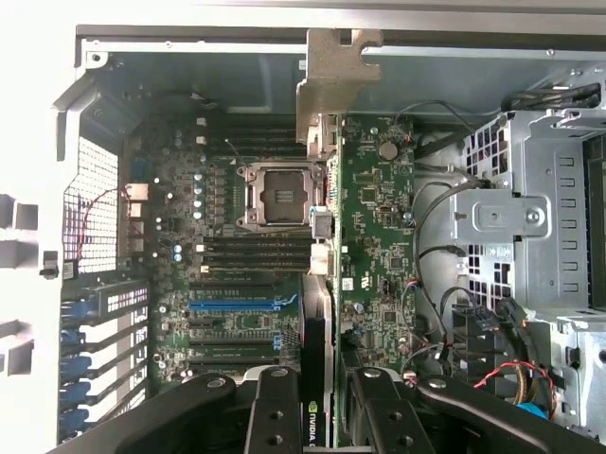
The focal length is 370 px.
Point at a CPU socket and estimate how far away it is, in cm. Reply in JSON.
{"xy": [282, 189], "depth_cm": 40.3}
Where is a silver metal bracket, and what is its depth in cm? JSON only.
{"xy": [485, 215], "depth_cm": 32.8}
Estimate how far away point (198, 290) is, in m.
0.396
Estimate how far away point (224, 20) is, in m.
0.258
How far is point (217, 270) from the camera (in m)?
0.379
